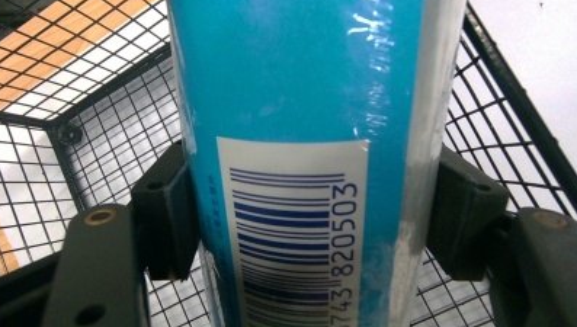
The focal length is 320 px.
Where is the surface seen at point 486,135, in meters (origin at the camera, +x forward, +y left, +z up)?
(0.163, -0.102, 0.014)

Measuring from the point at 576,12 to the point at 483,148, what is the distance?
81 millimetres

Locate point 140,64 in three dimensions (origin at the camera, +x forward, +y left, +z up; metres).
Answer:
(0.198, 0.095, 0.063)

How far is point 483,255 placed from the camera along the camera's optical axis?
0.079 metres

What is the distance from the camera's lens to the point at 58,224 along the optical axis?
20.6 cm

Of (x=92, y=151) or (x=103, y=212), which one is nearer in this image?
(x=103, y=212)

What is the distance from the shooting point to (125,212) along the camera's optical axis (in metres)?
0.071

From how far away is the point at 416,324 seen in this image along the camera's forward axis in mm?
164

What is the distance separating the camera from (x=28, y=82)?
0.669 ft

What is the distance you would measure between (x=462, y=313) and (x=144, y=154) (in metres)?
0.202

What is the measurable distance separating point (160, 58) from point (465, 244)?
194 mm

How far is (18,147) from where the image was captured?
206 millimetres

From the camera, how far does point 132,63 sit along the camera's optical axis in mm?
197

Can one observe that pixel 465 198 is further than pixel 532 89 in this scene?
No

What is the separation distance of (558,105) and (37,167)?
30.9 centimetres

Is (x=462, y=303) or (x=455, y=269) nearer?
(x=455, y=269)

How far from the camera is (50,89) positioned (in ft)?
0.665
